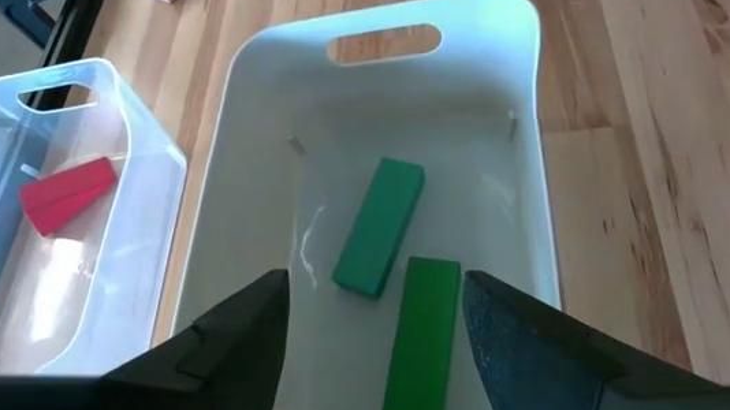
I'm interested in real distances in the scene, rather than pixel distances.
Between the point at (477, 197) and the point at (394, 148), the distance is 57 millimeters.
The distance between the lens and the point at (531, 395) is 79 millimeters.
distance from the point at (599, 17) to the point at (201, 215) is roughly 256 millimeters
